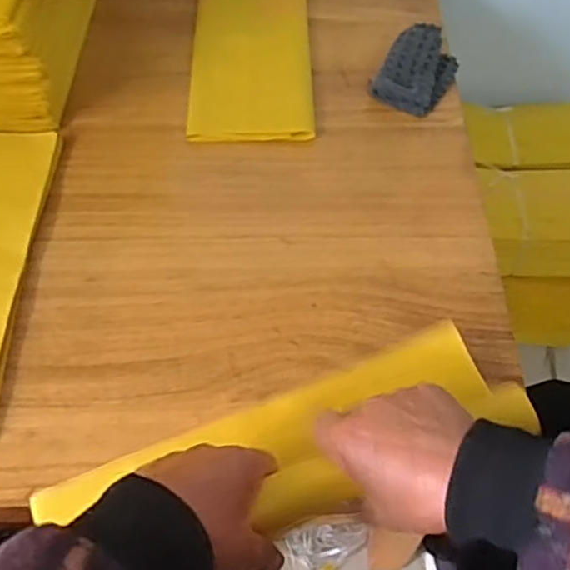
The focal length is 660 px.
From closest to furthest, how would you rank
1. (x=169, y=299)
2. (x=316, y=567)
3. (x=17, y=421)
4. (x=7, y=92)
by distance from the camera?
(x=17, y=421) < (x=169, y=299) < (x=7, y=92) < (x=316, y=567)

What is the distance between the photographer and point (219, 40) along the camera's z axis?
27.40 inches

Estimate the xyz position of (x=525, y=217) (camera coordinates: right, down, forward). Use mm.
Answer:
(314, -89, 830)

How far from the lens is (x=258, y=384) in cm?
49.4

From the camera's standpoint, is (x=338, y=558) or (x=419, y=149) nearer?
(x=419, y=149)

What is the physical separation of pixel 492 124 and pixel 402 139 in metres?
0.368

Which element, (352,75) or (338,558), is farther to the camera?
(338,558)

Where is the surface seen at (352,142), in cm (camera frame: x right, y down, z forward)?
(6.7, -13.9, 62.7)

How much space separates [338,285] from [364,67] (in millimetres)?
279

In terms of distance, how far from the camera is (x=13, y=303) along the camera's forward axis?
20.82 inches

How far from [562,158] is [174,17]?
0.562m

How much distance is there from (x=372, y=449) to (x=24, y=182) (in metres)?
0.406

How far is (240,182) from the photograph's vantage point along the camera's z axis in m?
0.606

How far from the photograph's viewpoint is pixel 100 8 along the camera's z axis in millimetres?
748

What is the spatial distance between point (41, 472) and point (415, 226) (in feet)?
1.146

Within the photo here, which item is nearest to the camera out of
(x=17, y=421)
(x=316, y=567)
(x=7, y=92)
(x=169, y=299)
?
(x=17, y=421)

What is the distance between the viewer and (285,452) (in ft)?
1.471

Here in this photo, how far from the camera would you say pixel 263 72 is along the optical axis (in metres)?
0.673

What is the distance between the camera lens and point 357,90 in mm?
671

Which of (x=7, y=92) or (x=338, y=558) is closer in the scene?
(x=7, y=92)

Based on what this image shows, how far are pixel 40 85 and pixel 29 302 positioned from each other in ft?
0.668

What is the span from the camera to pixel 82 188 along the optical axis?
1.965 ft

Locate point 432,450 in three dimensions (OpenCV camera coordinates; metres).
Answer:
(0.079, 0.088, 0.349)
